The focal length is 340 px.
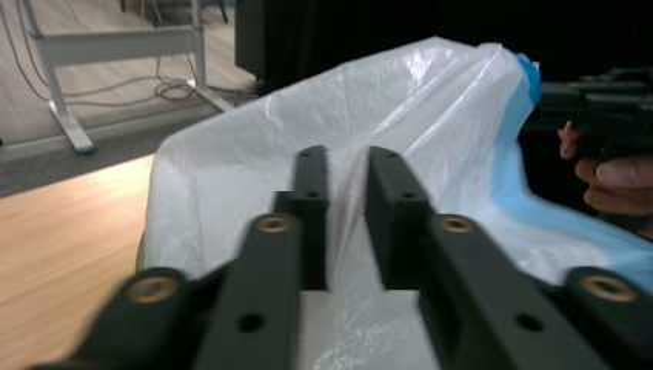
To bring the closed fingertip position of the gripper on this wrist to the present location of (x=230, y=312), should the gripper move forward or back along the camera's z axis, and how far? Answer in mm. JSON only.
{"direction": "back", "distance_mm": 57}

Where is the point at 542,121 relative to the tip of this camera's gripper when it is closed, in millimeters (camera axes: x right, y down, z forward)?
(120, -32, 84)

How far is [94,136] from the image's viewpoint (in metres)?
1.576

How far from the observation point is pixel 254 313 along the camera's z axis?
0.166ft

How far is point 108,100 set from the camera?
1848 mm

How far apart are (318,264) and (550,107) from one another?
0.583 feet

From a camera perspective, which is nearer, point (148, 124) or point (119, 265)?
point (119, 265)

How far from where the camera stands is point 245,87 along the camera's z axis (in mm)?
2253

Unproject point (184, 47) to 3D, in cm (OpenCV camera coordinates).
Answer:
(-79.7, -77.2, 186.2)

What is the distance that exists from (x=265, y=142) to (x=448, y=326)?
0.116 m

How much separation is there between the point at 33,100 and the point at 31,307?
1.932m

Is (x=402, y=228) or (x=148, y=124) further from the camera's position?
(x=148, y=124)

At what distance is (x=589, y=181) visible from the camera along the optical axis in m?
0.233

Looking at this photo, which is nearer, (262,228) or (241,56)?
(262,228)

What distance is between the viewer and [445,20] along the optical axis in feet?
3.891

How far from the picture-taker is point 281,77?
1.900 m

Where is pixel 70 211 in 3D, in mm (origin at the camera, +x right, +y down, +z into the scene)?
(-323, 34, 418)

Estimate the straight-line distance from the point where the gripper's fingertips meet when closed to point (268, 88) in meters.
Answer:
2.152

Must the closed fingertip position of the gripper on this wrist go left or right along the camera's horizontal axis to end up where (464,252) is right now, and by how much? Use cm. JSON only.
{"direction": "right", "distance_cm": 2.1}

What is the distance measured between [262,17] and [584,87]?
1742 mm

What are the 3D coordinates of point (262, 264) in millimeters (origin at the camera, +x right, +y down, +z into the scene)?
(-12, 14, 61)

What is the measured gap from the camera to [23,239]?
37.6 centimetres

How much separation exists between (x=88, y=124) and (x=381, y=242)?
78.29 inches

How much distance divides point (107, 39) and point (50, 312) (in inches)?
66.57

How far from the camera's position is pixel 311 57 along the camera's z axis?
1.609 metres

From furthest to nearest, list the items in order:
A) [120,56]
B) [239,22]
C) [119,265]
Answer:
[239,22] → [120,56] → [119,265]

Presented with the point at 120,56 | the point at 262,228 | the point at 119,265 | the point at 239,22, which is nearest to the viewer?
the point at 262,228
